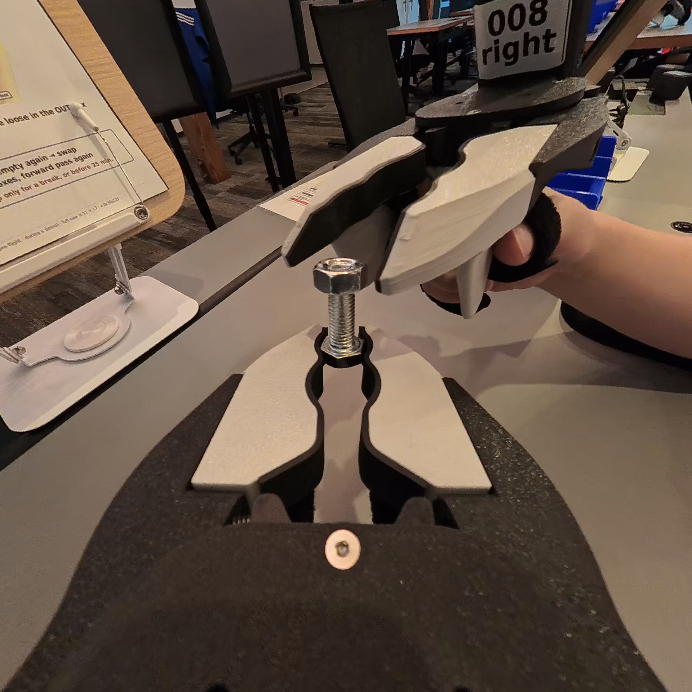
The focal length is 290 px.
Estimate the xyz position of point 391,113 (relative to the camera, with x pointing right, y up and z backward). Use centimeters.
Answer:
(18.5, 94.1, -117.7)

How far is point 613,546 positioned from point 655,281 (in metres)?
0.192

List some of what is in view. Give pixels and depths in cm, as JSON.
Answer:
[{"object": "grey table", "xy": [487, 393], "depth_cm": 28.1}, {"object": "instruction sheet", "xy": [75, 150], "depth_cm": 25.6}, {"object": "silver bolt", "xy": [340, 310], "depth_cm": 10.2}, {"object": "thin hex nut", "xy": [342, 351], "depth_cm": 11.0}, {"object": "white base plate", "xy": [93, 337], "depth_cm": 36.1}]

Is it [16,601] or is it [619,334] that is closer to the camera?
[16,601]

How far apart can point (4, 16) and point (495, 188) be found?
1.281ft

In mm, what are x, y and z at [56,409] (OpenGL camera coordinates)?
(-302, -66, -303)

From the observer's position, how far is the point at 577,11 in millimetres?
120

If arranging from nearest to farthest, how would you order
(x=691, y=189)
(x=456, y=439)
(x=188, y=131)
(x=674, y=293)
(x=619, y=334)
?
(x=456, y=439)
(x=674, y=293)
(x=619, y=334)
(x=691, y=189)
(x=188, y=131)

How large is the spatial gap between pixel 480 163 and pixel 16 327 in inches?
93.34

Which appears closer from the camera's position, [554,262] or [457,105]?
[457,105]

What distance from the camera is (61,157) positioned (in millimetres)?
250

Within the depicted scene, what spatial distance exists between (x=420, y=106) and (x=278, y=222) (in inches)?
181.12

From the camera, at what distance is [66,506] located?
24.2 cm

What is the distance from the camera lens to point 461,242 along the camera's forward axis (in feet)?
0.269

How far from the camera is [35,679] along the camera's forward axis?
0.039 meters

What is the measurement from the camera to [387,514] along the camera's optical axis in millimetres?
221

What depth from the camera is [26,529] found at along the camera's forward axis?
234mm

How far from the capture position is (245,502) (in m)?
0.062
